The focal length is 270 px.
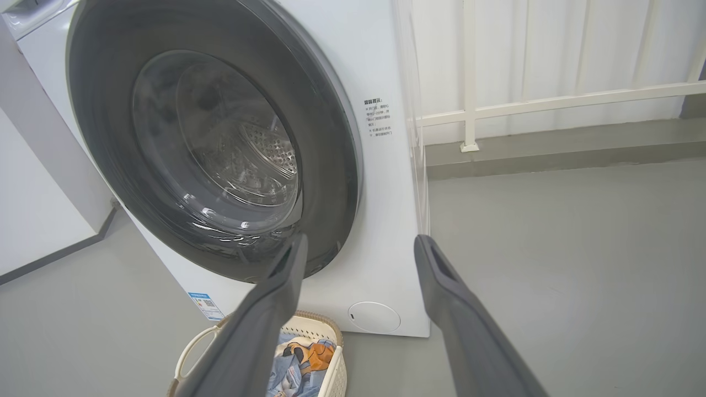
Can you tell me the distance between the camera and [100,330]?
766 mm

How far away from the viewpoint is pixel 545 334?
494 millimetres

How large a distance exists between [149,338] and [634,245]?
1262 mm

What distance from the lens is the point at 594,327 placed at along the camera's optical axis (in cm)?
48.2

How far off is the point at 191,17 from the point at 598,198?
1.072m

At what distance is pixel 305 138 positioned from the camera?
321mm

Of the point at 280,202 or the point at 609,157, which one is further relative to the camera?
the point at 609,157

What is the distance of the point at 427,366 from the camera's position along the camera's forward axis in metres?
0.497

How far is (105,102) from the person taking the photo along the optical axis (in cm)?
38.0

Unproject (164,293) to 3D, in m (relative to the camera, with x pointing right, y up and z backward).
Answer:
(-0.600, -0.307, -0.847)

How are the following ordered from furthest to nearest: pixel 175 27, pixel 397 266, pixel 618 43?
pixel 618 43, pixel 397 266, pixel 175 27

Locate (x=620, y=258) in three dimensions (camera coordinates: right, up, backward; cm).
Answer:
(62.6, -14.0, -59.1)

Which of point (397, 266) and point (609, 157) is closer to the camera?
point (397, 266)

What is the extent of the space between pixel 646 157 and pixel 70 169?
2447 millimetres

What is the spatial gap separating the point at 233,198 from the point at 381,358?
42.5 centimetres

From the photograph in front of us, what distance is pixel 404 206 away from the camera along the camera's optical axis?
369 millimetres

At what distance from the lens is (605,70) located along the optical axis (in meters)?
0.853

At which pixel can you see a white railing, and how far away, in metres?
(551,102), 0.936 metres
